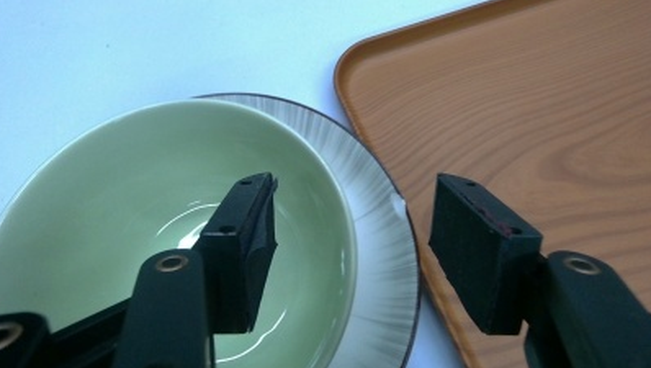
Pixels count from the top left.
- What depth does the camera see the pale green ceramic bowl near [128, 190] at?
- 15.9 centimetres
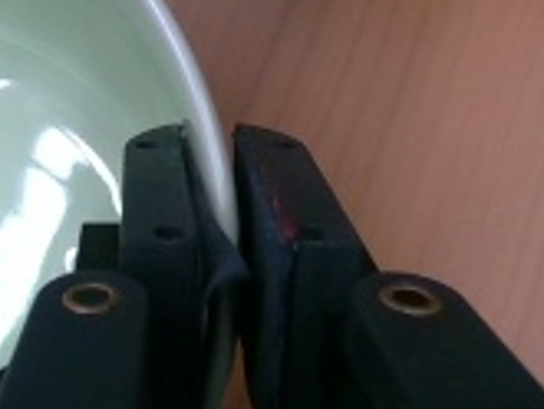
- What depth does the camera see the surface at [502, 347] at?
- 6.9 centimetres
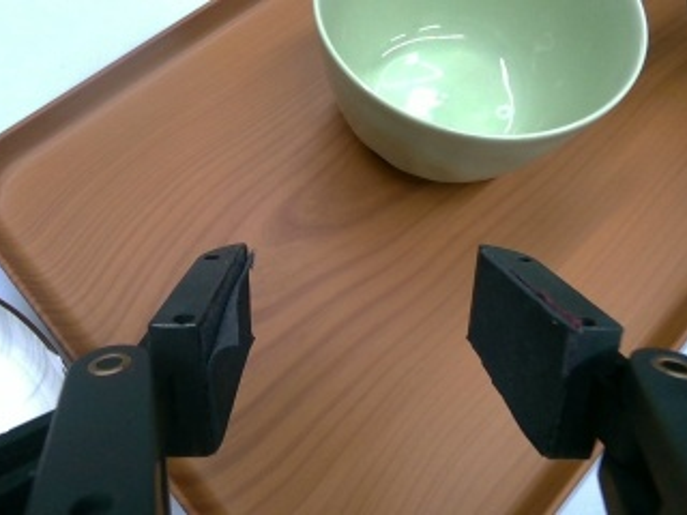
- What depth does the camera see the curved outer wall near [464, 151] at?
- 16.2 centimetres
